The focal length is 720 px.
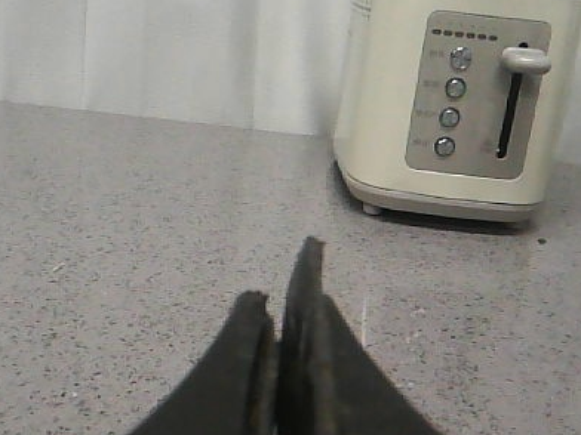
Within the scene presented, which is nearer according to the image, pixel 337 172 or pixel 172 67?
pixel 337 172

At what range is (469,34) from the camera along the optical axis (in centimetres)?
47.5

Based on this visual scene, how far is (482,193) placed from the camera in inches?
20.08

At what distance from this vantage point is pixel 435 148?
19.74 inches

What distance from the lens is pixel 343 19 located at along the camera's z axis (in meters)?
0.74

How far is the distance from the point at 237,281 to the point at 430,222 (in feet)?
0.62

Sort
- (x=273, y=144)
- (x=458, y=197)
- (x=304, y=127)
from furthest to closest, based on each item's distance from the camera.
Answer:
1. (x=304, y=127)
2. (x=273, y=144)
3. (x=458, y=197)

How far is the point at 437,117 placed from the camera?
495 mm

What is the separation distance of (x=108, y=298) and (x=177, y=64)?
1.416 ft

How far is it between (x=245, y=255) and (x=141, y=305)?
92 millimetres

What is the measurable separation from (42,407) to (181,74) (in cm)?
52.5

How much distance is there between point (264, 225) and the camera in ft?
1.63

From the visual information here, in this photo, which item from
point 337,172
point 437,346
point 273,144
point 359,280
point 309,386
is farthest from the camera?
point 273,144

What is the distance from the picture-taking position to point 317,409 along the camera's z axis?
3.42 inches

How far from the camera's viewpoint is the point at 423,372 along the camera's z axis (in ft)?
1.10

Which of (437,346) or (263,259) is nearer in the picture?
(437,346)

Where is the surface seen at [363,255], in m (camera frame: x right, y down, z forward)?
(0.047, 0.024, 0.465)

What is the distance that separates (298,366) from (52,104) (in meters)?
0.72

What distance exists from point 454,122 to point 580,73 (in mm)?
325

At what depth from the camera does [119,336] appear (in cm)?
33.9

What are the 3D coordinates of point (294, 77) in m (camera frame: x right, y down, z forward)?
(0.004, -0.148, 0.760)

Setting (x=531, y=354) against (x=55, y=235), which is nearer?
(x=531, y=354)

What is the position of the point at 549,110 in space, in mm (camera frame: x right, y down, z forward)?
(178, -74, 498)
